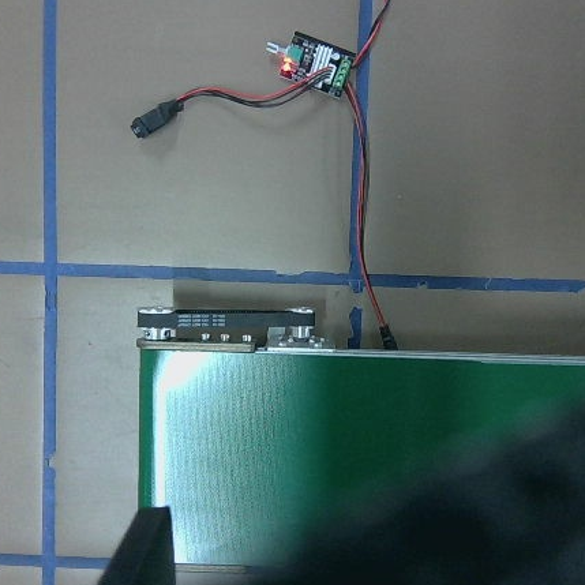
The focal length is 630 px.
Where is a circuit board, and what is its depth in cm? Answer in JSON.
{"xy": [308, 56], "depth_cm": 47.9}
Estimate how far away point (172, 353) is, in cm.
43.0
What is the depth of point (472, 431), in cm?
43.6
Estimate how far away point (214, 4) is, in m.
0.482
